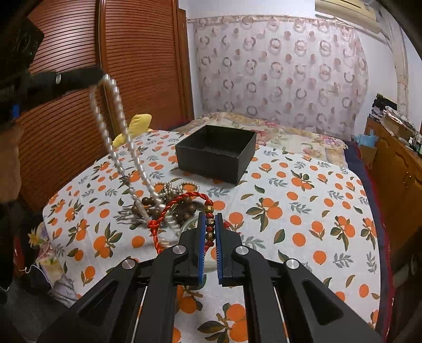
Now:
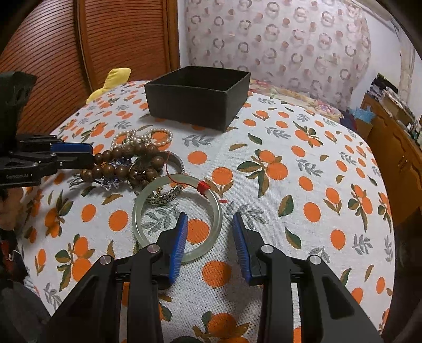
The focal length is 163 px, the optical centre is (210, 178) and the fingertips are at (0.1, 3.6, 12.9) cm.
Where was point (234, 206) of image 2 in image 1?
[244, 238]
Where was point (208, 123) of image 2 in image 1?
[225, 179]
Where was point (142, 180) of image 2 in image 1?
[181, 221]
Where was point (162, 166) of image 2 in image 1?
[194, 212]
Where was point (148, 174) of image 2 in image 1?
[185, 216]
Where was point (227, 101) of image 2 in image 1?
[239, 164]
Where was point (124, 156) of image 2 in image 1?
[166, 202]
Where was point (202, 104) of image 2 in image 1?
[220, 166]
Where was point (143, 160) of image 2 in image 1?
[181, 206]
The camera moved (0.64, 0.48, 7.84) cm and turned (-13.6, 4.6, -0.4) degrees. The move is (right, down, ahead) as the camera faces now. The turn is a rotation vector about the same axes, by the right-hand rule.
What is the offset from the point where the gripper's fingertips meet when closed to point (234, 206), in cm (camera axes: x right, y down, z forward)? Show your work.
Match in image 1: (244, 238)
Lens distortion: small
With the camera's turn undone = (244, 238) rotated by (13.6, -4.6, 0.4) degrees = (229, 197)
Parallax in y = 197 - 206 = -9 px, too small to triangulate
Depth ≈ 13.9 cm
Right of the camera ≈ 2.2 cm
Down from the camera ≈ 2.5 cm
From the fingertips = (right, down, depth) - fingertips = (2.2, 2.5, 13.9) - (0.1, 3.6, 12.9) = (2.1, -1.1, 1.0) cm
Between the fingers? maybe
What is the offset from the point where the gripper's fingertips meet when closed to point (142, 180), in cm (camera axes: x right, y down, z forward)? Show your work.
Match in image 1: (181, 221)
Lens distortion: too large to triangulate
Depth ≈ 14.6 cm
Right of the camera ≈ -6.5 cm
Down from the camera ≈ 0.3 cm
From the fingertips = (right, down, depth) - fingertips = (-6.5, 0.3, 14.6) - (0.1, 3.6, 12.9) = (-6.6, -3.3, 1.7) cm
Between the fingers? no
